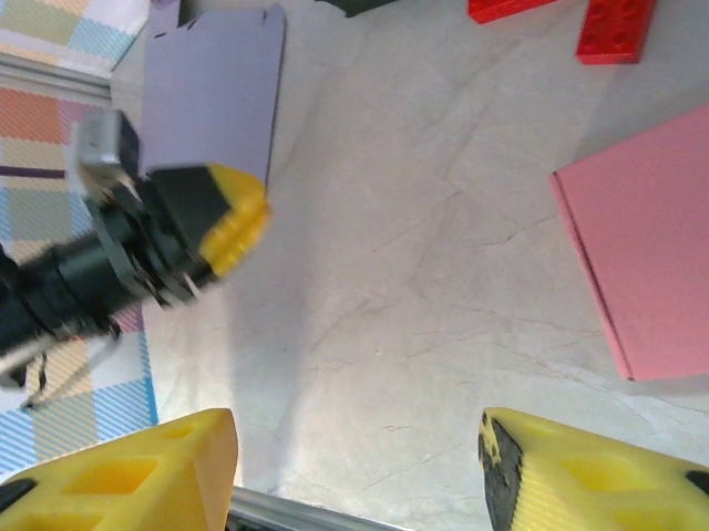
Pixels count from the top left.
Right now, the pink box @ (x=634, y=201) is 22.3 centimeters from the gripper tips.
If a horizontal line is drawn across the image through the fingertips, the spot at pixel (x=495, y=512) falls below it.
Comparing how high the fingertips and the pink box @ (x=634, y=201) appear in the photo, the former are lower.
